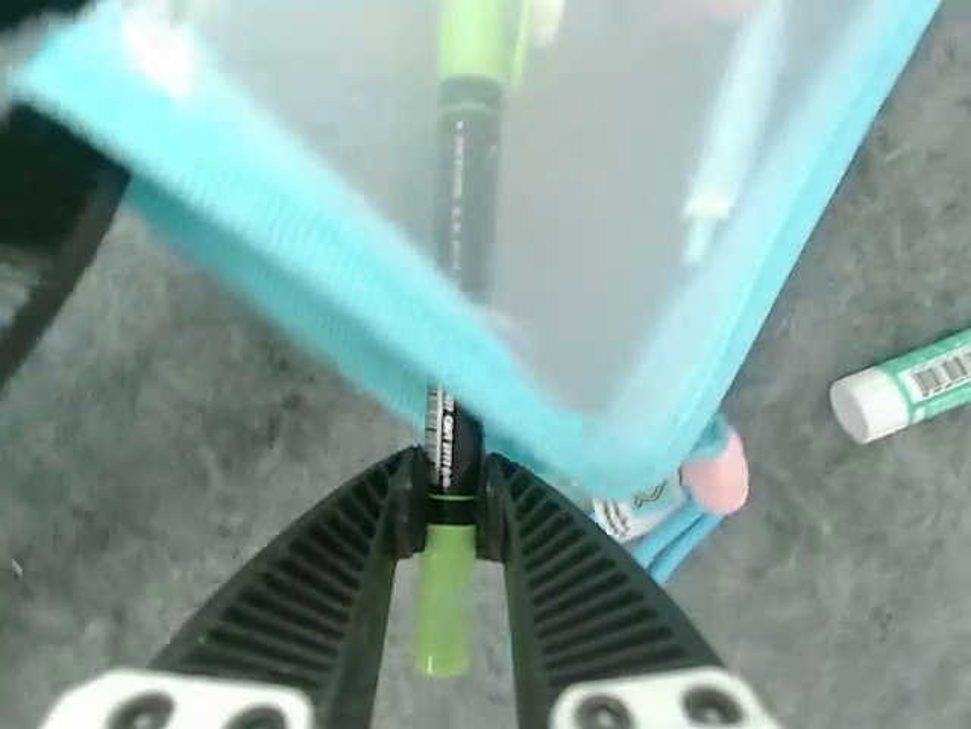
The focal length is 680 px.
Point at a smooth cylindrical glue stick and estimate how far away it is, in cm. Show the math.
Position in the image: (901, 388)
Endpoints: (896, 357), (922, 421)
Apparent size = √((922 - 896)² + (421 - 357)²) = 69 px
True size ≈ 2.0 cm
Distance from the camera = focal length × true size / apparent size = 680 × 2.0 / 69 = 19.7 cm
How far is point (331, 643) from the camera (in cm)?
8.6
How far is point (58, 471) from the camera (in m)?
0.207
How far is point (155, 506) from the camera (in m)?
0.211
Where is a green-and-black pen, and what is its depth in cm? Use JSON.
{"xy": [442, 609], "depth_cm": 12.9}
